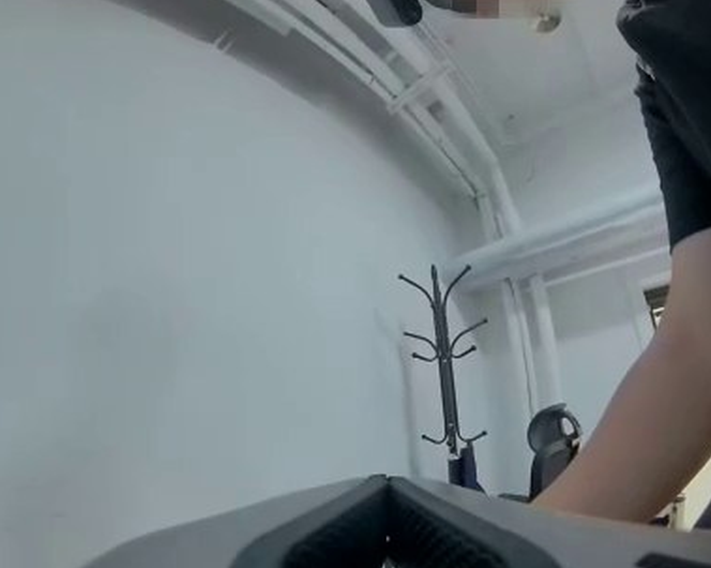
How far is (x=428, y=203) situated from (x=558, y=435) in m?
1.646

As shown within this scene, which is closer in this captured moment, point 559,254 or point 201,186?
point 201,186

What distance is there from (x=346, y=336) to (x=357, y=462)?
0.480 metres

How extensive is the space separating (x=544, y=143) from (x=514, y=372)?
5.787ft

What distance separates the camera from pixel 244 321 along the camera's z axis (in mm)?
824

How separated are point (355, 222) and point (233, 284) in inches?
27.26

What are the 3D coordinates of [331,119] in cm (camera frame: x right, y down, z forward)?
(-14.2, -90.1, 149.2)

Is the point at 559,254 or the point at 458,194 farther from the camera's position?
the point at 458,194

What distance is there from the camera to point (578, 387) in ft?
4.474

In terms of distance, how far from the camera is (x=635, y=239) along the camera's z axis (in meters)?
1.229

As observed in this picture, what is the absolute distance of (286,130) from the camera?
1.224 meters

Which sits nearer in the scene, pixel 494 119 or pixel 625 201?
pixel 625 201

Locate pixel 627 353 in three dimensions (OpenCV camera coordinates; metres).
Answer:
(1.658, 0.353, 1.246)

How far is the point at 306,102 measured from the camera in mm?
1398

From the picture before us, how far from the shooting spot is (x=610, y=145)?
1.511m

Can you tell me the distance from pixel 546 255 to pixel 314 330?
1.419 meters

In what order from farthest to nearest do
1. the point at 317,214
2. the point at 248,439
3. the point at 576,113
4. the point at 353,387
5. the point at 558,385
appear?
the point at 576,113, the point at 558,385, the point at 317,214, the point at 353,387, the point at 248,439

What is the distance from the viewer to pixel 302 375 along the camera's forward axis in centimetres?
89.4

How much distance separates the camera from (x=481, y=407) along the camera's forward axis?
1.585 m

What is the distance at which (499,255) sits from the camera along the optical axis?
5.425 feet

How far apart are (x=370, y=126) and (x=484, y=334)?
62.93 inches

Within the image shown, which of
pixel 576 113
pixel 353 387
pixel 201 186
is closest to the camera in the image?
pixel 201 186

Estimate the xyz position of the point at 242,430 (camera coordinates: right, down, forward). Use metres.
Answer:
(-0.320, 0.390, 0.691)
